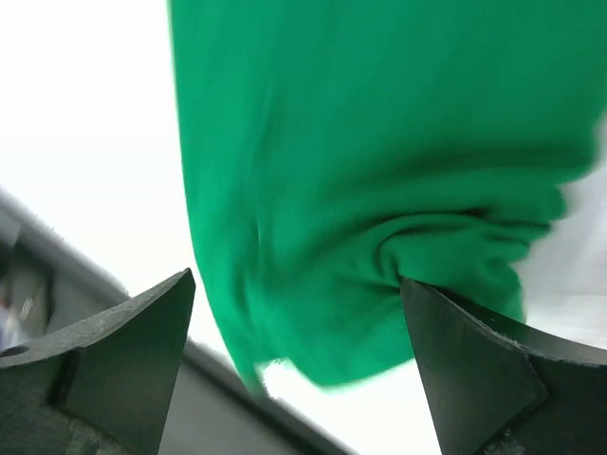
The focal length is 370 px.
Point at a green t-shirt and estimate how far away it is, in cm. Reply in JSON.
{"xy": [374, 142], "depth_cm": 13.2}
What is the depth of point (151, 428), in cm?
10.7
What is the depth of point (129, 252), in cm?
24.0
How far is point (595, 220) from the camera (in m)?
0.12
